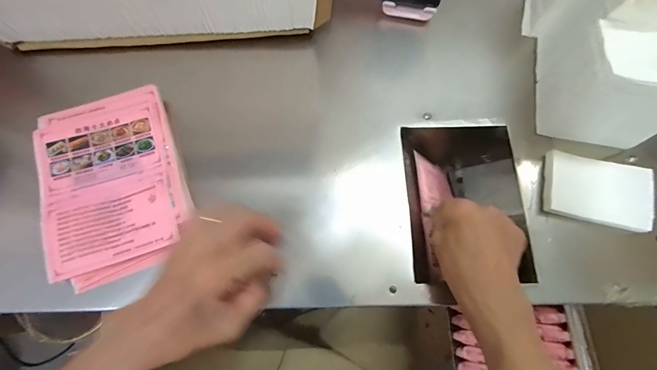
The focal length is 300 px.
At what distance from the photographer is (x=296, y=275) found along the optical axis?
2.134 ft

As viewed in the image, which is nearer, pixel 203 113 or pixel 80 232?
pixel 80 232

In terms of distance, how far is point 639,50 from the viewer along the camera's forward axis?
25.8cm

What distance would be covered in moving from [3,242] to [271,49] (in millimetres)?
756

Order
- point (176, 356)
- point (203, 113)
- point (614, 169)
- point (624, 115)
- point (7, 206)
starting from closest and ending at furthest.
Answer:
point (176, 356) < point (624, 115) < point (614, 169) < point (203, 113) < point (7, 206)

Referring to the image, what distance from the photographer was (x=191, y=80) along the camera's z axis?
1.410 ft

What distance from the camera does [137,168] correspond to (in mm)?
320

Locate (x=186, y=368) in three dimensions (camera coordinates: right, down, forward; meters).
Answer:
(-0.202, 0.262, 0.433)

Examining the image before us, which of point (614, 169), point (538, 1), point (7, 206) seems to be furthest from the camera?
point (7, 206)

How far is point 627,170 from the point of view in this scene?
1.049 feet

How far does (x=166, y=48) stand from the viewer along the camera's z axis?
38.3 cm

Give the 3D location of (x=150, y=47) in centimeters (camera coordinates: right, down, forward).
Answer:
(-22.2, -17.1, 37.8)

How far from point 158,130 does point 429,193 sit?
32.4 centimetres

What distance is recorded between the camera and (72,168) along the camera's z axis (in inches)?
12.44

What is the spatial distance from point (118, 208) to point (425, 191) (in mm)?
342

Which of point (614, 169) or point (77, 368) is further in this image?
point (614, 169)

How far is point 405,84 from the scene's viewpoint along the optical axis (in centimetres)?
47.1

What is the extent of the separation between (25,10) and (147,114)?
0.18 meters

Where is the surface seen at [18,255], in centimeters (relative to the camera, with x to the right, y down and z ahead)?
(-71.0, 16.1, 69.6)

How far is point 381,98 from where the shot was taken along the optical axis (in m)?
0.49

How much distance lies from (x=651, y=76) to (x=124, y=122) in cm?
49.2

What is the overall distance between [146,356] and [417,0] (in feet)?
1.49

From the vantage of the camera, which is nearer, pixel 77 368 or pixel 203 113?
pixel 77 368
